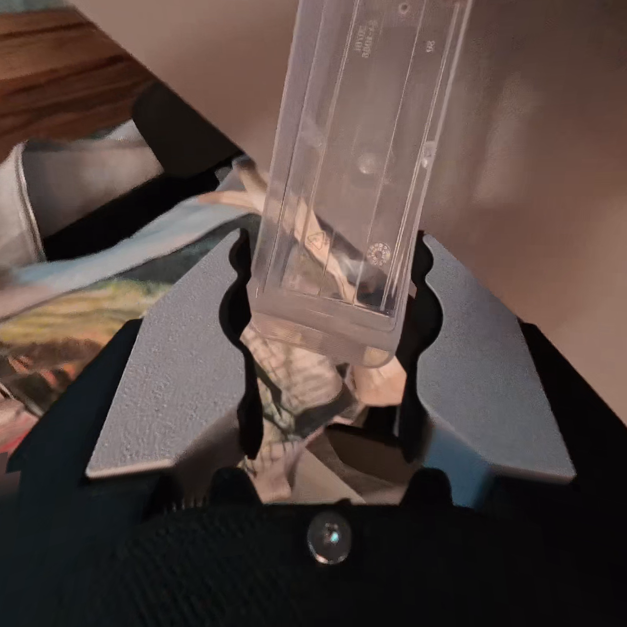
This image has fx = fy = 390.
pixel column 203, row 193 distance to camera (metres)	0.48
pixel column 101, row 190 z distance from camera (metres)	0.55
straight-line distance pixel column 203, row 193 to pixel column 101, row 190 (metres)	0.18
camera depth of pixel column 132, row 294 (metres)	0.34
Euclidean distance pixel column 576, row 399 to pixel column 14, row 326 (metres)	0.35
deeper of pixel column 327, row 351 and pixel column 14, row 326	pixel column 14, row 326
